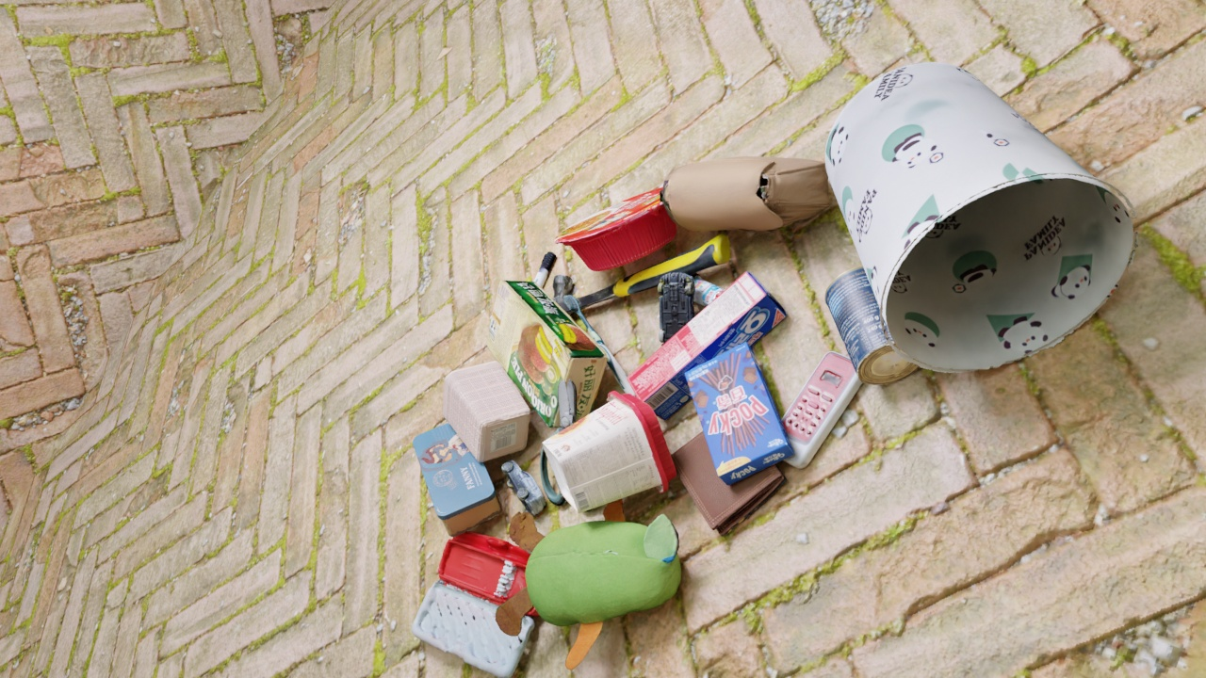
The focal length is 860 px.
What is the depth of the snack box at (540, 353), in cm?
122.3
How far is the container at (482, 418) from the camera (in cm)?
122.1
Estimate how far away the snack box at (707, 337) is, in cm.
107.3
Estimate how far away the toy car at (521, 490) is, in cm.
117.0
